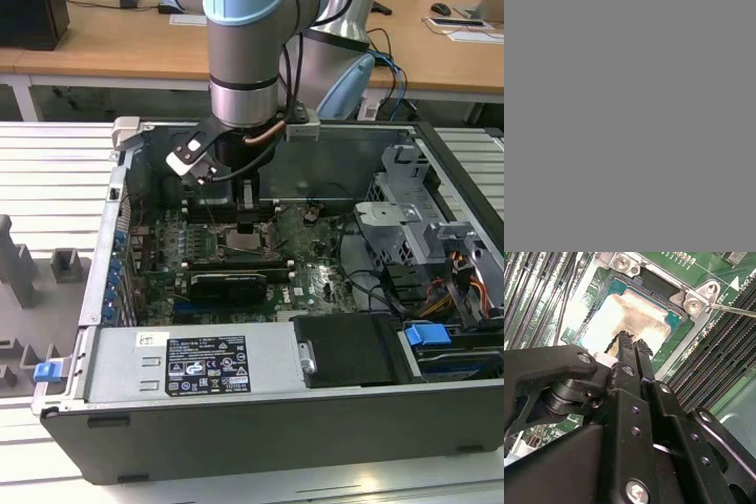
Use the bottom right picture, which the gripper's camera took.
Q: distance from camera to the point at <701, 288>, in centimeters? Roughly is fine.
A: About 16 centimeters
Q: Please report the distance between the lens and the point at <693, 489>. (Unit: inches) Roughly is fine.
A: About 3 inches
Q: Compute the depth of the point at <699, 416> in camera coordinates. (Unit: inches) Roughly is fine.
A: About 5 inches
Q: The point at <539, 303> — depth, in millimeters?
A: About 164 millimeters
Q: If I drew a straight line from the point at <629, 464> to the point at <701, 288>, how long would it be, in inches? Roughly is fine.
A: About 5 inches
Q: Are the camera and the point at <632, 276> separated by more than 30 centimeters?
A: No
